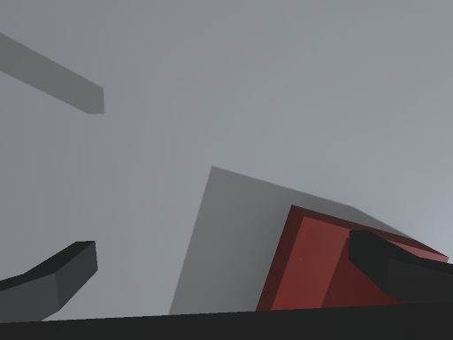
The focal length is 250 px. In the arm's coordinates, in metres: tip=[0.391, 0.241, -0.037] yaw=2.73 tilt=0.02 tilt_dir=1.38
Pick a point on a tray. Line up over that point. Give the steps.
Tray: pixel (325, 265)
Spot straight below the gripper: (222, 210)
Error right in the image ~ 0.066 m
Error up in the image ~ -0.039 m
Image right, in the arm's axes = (cos(yaw), sin(yaw)) = (cos(2.73), sin(2.73)) = (-0.916, 0.400)
Image up, in the arm's axes = (-sin(yaw), cos(yaw)) = (-0.400, -0.916)
Move = error right * image right + error up * image up = 0.066 * (-0.916, 0.400) + (-0.039) * (-0.400, -0.916) = (-0.045, 0.062) m
Target = tip + move = (0.391, 0.241) + (-0.045, 0.062) = (0.346, 0.303) m
Length of the move = sqrt((-0.045)**2 + 0.062**2) = 0.077 m
Lined up to begin with (within 0.02 m)? 0.077 >= 0.02, so no
